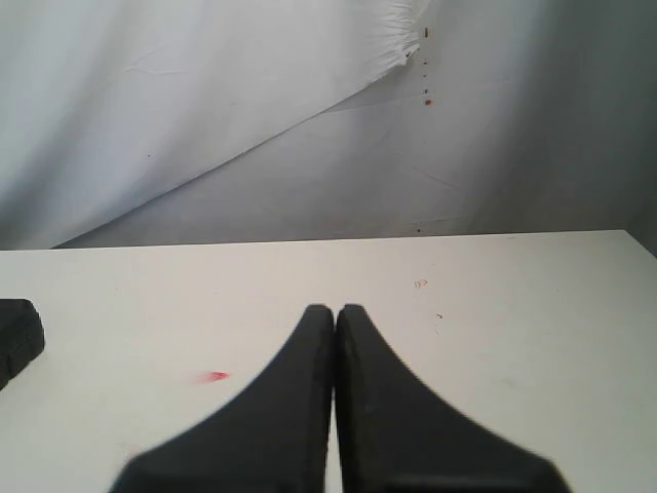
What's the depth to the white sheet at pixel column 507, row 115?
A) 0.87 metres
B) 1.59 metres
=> A
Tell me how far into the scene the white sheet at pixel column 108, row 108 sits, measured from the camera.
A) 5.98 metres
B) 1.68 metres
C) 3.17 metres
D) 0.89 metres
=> D
